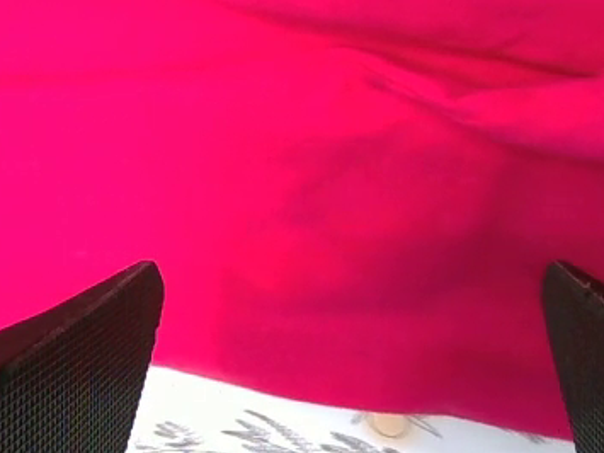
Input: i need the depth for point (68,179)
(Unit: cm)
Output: 19.8 centimetres
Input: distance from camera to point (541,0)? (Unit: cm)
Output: 13.2 centimetres
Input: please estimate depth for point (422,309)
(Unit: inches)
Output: 6.6 inches
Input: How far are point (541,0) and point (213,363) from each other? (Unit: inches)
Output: 5.1 inches
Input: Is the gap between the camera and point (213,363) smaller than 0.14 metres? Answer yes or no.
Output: no
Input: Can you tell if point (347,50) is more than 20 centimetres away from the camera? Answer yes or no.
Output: no
